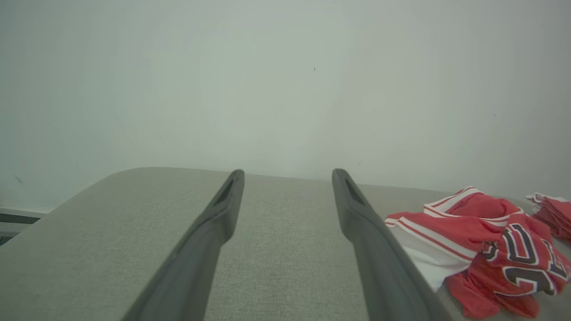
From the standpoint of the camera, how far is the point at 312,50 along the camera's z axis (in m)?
0.54

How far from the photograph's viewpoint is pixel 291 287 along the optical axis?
23.4cm

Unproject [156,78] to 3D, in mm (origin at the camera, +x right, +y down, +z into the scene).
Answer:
(-328, -234, 541)

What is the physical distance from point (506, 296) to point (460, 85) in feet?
1.87

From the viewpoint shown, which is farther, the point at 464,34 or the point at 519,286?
the point at 464,34

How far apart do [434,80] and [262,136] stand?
489 millimetres

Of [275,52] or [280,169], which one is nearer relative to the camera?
[275,52]

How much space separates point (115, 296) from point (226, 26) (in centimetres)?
55.8

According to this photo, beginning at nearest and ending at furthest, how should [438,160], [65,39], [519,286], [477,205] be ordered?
[519,286], [477,205], [65,39], [438,160]

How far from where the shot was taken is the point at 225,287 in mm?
226

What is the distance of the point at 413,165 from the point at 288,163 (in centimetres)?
38.4

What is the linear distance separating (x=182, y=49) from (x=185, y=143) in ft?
0.78

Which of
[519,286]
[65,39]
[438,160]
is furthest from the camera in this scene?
[438,160]

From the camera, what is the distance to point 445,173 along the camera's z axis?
0.67m

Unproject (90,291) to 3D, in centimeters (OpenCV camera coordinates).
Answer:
(-19.6, 12.3, 20.6)

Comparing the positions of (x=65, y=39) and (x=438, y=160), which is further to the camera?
(x=438, y=160)

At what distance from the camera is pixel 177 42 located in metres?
0.52

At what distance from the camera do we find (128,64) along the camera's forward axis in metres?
0.53

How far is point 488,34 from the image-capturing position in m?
0.53

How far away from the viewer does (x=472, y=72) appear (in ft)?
1.85

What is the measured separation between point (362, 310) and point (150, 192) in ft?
1.23

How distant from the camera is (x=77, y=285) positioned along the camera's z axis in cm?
21.0

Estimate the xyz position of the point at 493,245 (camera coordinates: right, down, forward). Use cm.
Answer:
(23.2, 8.5, 23.0)
